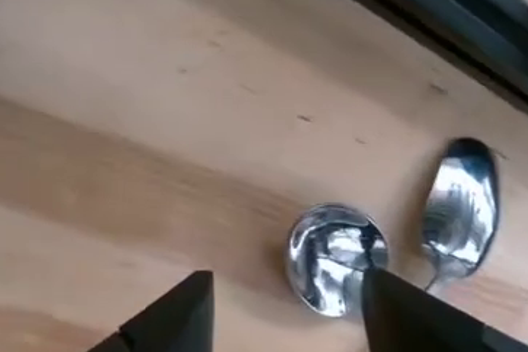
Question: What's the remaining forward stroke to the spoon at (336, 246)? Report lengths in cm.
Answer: 4.3 cm

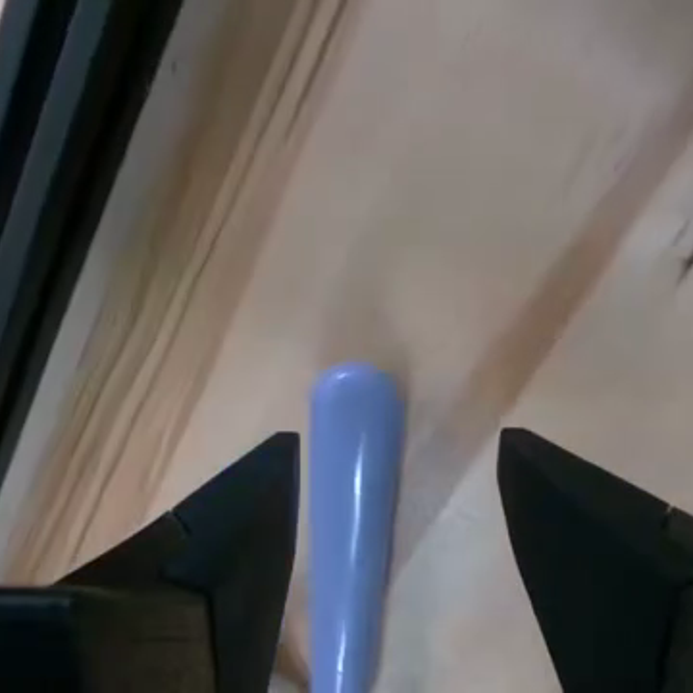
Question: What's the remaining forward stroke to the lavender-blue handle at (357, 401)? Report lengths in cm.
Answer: 1.0 cm

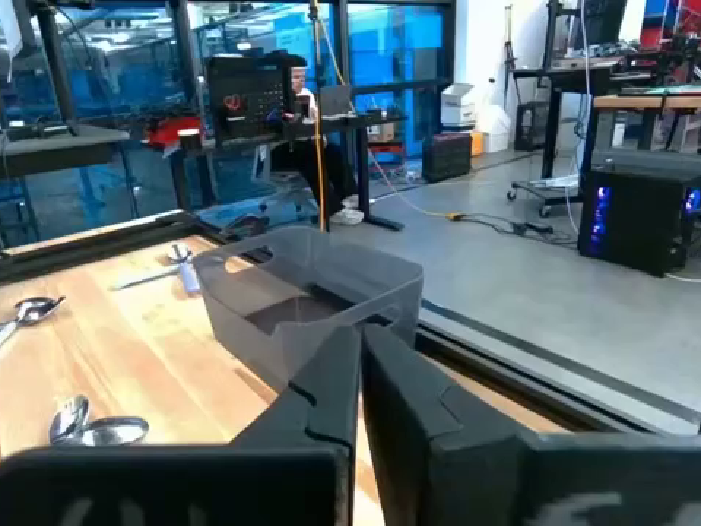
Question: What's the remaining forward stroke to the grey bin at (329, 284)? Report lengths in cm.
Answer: 36.9 cm

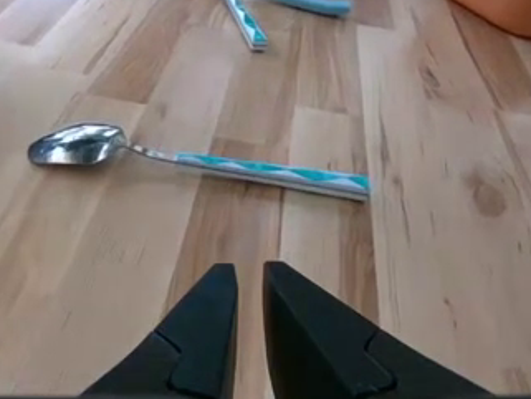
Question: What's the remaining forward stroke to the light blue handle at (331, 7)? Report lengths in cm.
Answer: 37.3 cm

